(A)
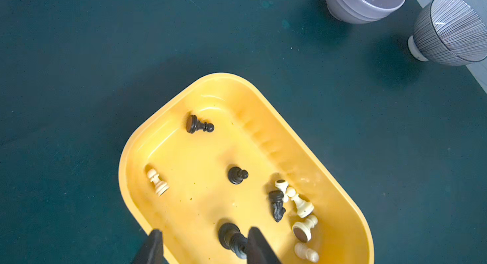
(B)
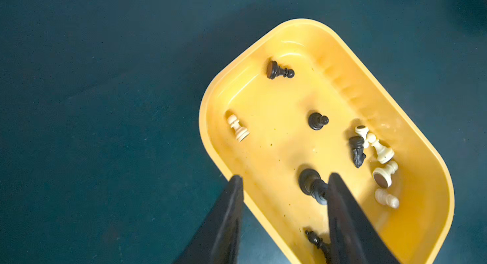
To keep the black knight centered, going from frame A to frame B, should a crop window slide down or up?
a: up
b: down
a
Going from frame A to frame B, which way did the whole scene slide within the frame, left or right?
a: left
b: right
b
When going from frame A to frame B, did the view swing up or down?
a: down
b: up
a
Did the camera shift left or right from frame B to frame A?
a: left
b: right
b
